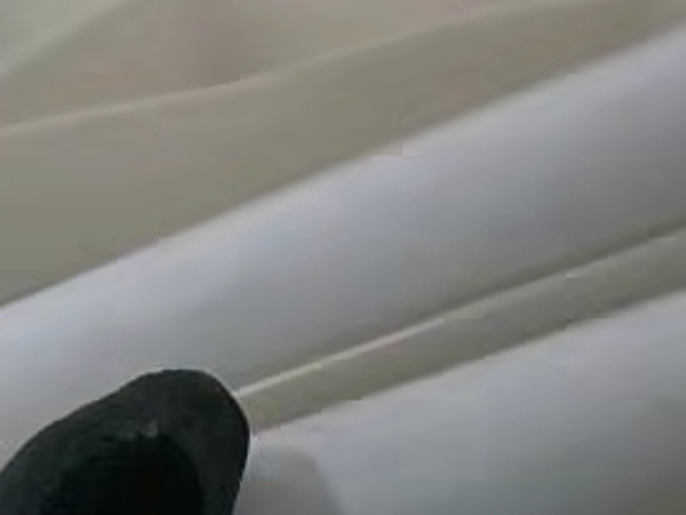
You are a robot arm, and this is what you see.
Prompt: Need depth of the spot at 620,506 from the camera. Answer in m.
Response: 0.112 meters

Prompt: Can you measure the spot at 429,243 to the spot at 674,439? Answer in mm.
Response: 38 millimeters

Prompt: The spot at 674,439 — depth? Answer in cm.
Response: 11.4 centimeters

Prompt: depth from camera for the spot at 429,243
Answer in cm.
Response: 12.8 centimeters

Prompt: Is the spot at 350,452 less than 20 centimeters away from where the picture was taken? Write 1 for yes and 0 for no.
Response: 1

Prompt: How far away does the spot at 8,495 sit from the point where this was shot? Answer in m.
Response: 0.075 meters

